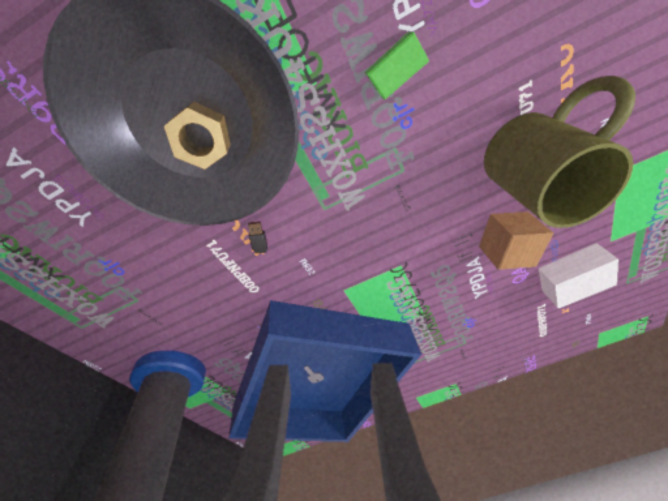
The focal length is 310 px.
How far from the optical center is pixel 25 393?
0.333 m

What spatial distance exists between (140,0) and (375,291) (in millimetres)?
325

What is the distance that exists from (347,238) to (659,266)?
43.5cm

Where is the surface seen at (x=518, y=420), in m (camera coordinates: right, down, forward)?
(1.369, 1.263, 2.334)

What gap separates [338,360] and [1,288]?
0.389 meters

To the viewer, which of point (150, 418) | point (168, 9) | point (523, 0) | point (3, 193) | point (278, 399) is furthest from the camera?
point (150, 418)

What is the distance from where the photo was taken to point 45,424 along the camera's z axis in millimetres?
337

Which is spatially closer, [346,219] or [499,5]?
[499,5]

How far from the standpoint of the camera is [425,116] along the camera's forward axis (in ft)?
0.869

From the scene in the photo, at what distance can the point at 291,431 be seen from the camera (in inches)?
19.51

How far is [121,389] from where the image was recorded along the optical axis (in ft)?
1.410

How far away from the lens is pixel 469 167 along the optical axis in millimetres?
299

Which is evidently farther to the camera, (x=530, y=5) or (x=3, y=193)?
(x=3, y=193)

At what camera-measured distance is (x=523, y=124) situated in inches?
10.30

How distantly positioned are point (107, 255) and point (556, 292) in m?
0.497

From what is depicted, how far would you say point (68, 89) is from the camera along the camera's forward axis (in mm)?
207

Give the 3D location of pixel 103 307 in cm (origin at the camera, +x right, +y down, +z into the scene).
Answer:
(-25.4, 6.3, 34.7)

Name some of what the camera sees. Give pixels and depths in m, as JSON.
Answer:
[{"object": "plug", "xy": [257, 238], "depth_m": 0.307}, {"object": "tray", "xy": [339, 368], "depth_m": 0.471}, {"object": "cube", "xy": [514, 240], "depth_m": 0.304}, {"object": "mug", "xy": [552, 146], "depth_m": 0.229}, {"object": "plate", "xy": [151, 78], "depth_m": 0.222}, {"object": "nut", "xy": [187, 145], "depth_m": 0.241}]
